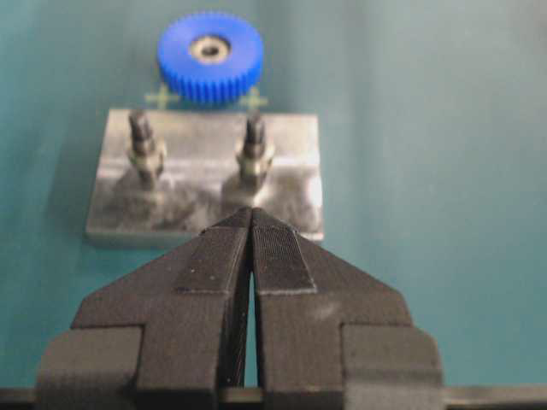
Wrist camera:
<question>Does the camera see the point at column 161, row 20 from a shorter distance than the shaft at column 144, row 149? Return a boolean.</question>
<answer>false</answer>
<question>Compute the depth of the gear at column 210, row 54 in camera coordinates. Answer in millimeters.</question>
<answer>approximately 424 mm</answer>
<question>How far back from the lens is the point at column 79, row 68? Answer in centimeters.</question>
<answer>approximately 44 cm</answer>
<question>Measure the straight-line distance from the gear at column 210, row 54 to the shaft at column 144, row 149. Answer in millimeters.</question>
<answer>approximately 125 mm</answer>
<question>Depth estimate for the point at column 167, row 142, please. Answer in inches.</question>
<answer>approximately 15 in</answer>
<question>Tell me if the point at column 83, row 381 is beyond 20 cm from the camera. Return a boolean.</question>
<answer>false</answer>
